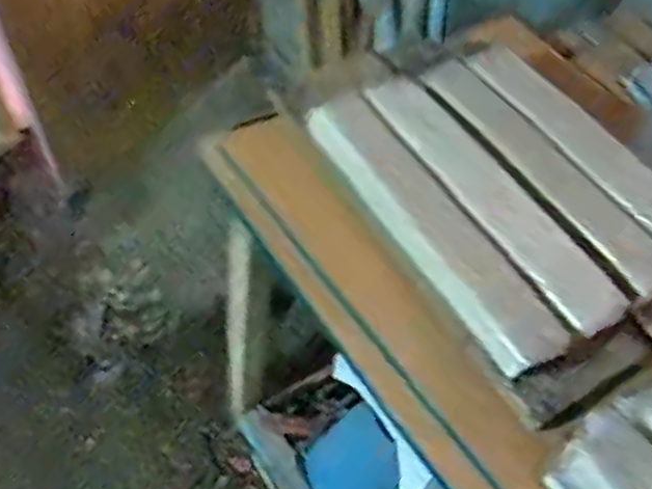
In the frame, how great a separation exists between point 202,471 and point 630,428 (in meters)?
0.994

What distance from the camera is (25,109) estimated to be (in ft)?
5.972

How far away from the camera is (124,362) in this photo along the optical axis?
5.256 feet

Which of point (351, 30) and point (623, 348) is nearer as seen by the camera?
point (623, 348)

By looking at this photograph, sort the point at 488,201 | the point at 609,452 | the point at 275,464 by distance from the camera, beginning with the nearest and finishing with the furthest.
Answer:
the point at 609,452 → the point at 488,201 → the point at 275,464

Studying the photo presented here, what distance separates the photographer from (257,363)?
4.533ft

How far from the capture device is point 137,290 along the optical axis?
1.856 m

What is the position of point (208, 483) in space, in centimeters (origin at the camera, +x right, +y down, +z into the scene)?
(-23.5, 47.6, 140.3)

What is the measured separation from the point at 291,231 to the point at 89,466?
3.023 feet

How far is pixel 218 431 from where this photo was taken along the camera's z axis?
146.1cm

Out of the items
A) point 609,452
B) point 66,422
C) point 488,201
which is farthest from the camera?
point 66,422

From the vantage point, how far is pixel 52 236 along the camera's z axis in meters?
1.938

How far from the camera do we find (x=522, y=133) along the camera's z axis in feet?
2.780

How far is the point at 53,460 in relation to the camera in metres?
1.487

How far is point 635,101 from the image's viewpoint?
3.432ft

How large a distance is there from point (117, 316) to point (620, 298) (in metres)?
1.298

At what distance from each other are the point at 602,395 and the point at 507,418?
9.2 cm

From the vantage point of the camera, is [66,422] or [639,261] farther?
[66,422]

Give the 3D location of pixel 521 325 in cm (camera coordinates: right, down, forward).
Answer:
(17.8, 7.4, 64.5)

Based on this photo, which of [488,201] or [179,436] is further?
[179,436]

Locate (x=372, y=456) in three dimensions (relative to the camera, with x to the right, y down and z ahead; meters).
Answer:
(0.085, 0.389, 1.294)

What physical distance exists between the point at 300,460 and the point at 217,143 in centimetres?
75.1

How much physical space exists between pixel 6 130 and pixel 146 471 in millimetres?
967
